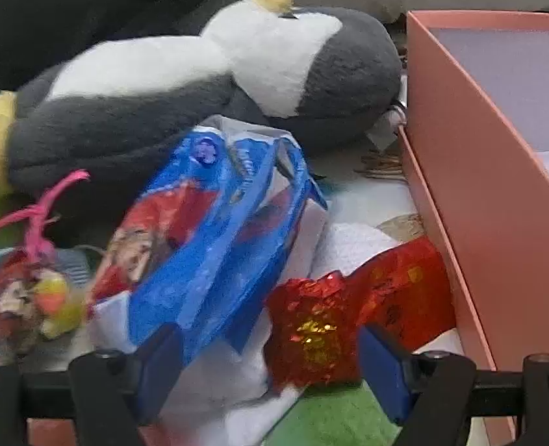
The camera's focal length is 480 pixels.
In this picture, how far from the camera is the point at (542, 152)? Report lengths in inches.
approximately 13.9 inches
From where this photo was taken, how far away is the point at (306, 411)? Report lengths in inches.
approximately 8.5 inches
Let me check the distance from the point at (288, 403) to the pink box at (523, 179). Report lengths in inches.
approximately 5.7 inches
